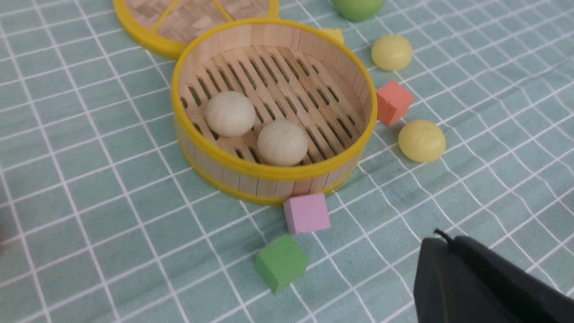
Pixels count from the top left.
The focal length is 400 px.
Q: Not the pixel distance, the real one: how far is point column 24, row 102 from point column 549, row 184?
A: 0.613 metres
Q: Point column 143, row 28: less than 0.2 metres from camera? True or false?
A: false
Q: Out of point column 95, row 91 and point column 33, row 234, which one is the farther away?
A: point column 95, row 91
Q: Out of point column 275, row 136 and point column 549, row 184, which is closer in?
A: point column 275, row 136
